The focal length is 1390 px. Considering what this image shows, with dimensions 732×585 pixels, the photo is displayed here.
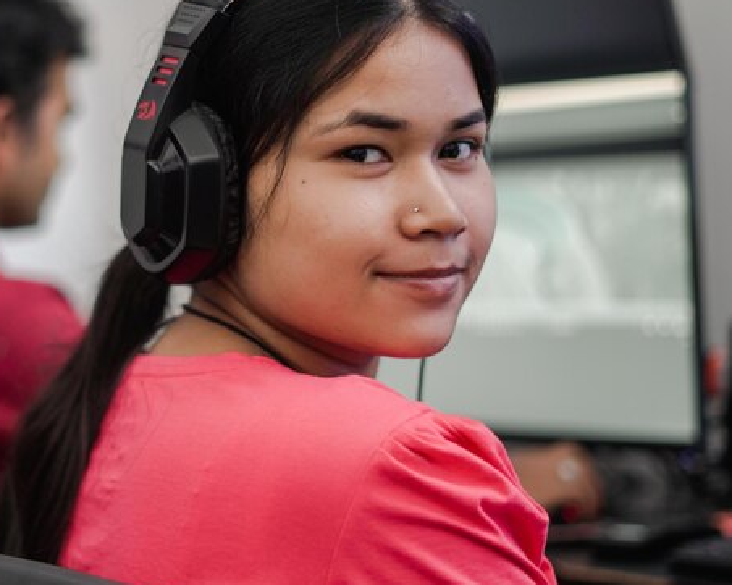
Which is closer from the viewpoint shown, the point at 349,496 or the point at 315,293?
the point at 349,496

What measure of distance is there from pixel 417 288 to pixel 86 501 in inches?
10.3

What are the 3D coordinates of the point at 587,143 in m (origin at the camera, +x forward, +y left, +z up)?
(1.67, -0.27, 0.18)

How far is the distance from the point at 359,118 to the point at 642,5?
87cm

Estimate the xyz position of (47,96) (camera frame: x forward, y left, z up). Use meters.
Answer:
(1.87, 0.43, 0.27)

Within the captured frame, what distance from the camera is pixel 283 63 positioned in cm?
87

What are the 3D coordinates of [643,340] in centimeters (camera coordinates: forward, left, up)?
(164, -33, -6)

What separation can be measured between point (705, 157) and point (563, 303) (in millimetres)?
333

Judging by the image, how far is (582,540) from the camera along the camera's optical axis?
4.73 feet

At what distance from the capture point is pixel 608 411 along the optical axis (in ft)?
5.49

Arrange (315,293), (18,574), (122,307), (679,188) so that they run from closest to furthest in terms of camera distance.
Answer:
(18,574) → (315,293) → (122,307) → (679,188)

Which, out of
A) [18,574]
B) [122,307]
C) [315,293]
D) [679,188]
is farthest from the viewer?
[679,188]

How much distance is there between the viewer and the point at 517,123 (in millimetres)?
1731

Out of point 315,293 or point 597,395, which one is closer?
point 315,293

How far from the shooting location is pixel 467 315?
1756 millimetres

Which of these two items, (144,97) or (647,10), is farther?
(647,10)

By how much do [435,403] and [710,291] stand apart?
0.42 m

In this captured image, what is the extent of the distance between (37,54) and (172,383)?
1.08 m

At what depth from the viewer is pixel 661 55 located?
165 cm

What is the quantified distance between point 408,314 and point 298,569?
0.21 meters

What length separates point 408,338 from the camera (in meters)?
0.88

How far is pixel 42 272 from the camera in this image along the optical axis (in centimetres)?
285

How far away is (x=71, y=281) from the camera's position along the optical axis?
2.80m
